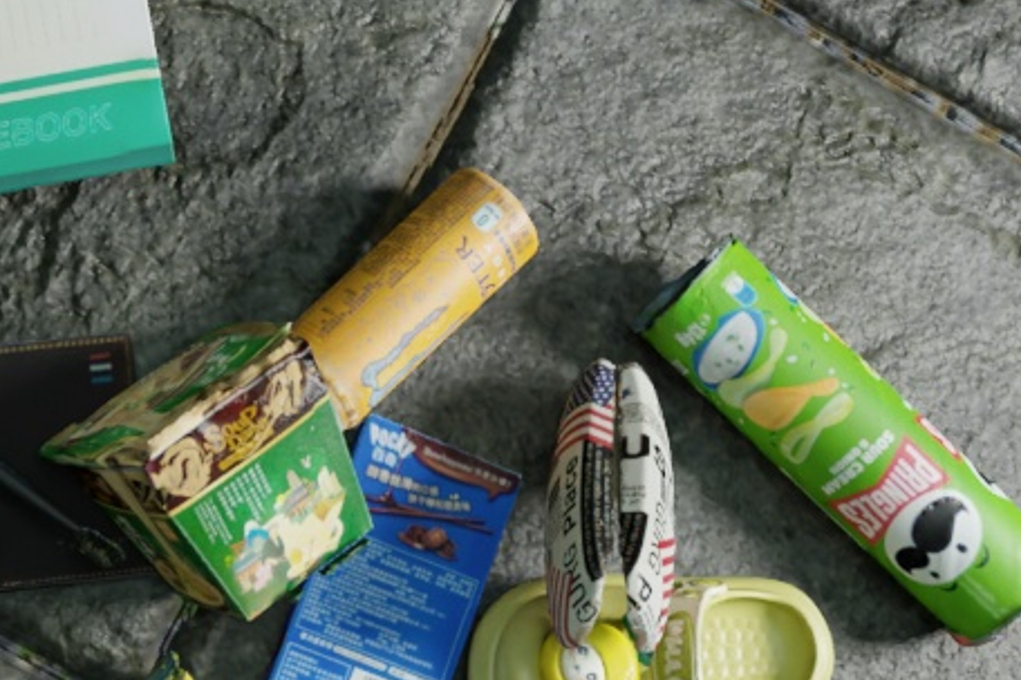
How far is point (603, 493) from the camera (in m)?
0.949
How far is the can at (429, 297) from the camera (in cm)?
102.2
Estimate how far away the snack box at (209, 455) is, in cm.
97.0
